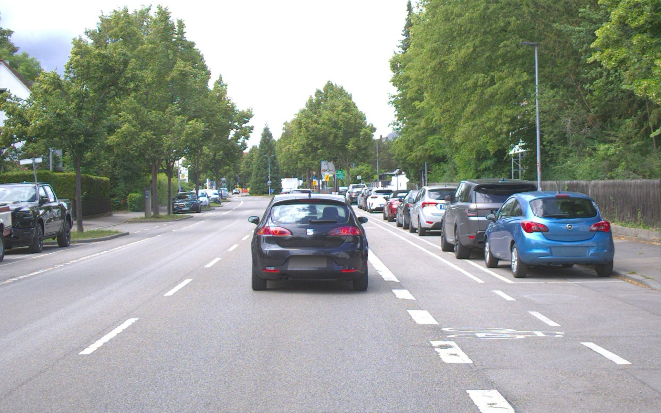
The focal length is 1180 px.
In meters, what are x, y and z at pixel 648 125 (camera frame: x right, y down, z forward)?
(10.13, -2.43, 37.37)

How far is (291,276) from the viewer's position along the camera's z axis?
54.3 ft

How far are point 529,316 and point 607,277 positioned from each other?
6.28m

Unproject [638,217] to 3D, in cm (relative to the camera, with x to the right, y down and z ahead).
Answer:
(776, 38, 2951)

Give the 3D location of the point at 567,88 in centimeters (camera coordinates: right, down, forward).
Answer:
(841, -399, 4152)

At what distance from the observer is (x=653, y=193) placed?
28.1 meters

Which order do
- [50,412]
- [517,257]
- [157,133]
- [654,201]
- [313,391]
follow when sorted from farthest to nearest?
[157,133] → [654,201] → [517,257] → [313,391] → [50,412]

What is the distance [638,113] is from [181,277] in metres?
22.4

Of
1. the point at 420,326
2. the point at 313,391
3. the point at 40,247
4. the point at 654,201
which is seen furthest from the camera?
the point at 40,247

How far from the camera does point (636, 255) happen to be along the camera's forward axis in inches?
932

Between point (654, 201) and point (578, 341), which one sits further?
point (654, 201)

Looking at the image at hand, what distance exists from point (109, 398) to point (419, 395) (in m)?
2.28

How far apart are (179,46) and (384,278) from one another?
42513 mm

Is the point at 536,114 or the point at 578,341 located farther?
the point at 536,114

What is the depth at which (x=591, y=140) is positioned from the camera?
37.8 m

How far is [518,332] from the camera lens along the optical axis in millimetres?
12757

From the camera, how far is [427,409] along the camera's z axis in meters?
8.25

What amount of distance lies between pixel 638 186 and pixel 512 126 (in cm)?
1165

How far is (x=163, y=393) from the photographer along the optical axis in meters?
8.84

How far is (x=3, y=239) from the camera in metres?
27.5

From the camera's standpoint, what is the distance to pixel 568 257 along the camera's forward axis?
64.6 feet

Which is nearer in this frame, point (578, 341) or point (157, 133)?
point (578, 341)

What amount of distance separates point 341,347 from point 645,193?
1933 cm
